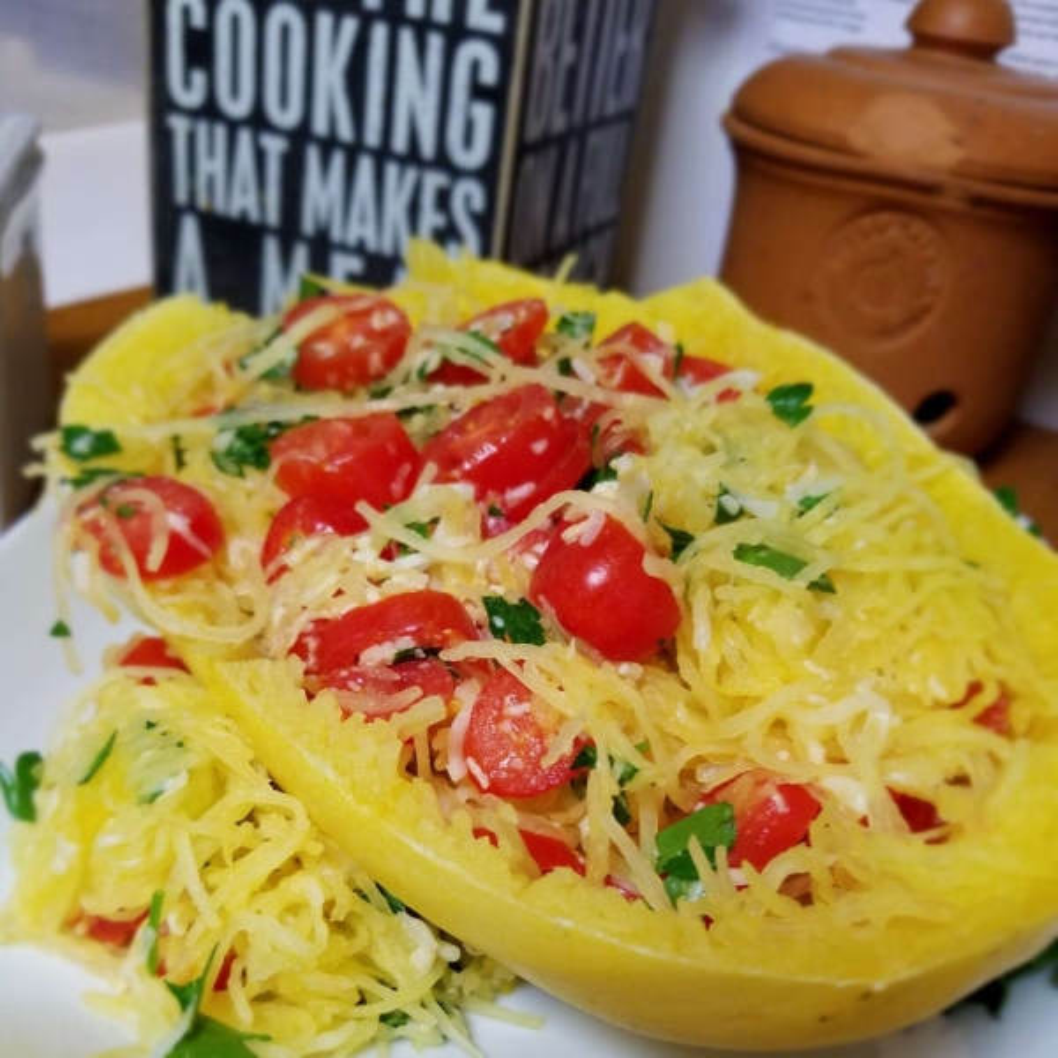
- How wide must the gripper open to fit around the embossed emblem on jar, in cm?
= 3.3
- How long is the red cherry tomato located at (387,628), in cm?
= 2.8
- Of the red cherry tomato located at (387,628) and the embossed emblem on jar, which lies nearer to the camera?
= red cherry tomato
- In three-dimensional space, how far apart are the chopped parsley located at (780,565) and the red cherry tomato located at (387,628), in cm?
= 6.3
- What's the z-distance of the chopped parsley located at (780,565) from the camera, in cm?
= 26.8
